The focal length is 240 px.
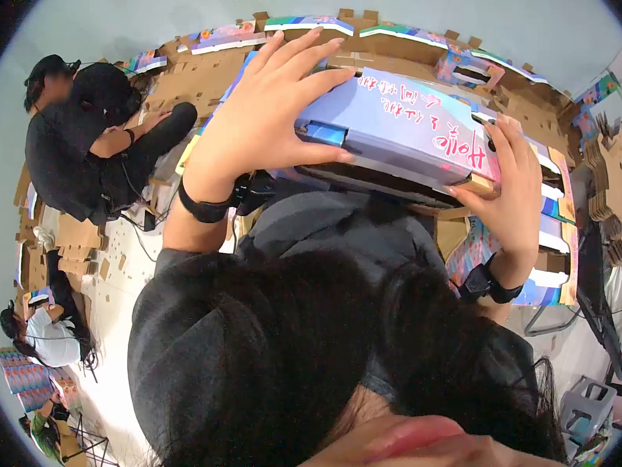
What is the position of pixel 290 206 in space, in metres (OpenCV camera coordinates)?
(-0.039, -0.051, 0.456)

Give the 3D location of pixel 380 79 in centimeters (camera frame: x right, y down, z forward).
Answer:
(7.2, -16.2, 20.5)

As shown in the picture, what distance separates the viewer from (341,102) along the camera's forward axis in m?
0.205

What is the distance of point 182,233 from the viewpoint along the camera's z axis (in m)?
0.253

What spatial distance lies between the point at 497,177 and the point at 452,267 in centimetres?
55.4

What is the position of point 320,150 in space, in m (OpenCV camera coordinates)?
(0.009, -0.078, 0.215)

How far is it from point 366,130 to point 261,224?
325 millimetres

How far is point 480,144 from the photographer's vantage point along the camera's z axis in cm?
20.2

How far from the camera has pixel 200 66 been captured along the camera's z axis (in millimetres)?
1119

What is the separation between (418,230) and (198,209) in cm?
38.6

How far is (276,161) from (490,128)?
0.242 metres

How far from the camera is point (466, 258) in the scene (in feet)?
1.887

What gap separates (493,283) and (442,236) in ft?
0.884

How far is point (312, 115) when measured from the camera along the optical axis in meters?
0.205

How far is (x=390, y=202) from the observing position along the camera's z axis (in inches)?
17.53

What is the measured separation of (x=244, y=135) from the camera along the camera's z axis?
17.3 cm

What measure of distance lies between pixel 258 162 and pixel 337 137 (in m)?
0.080

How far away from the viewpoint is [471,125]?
202mm
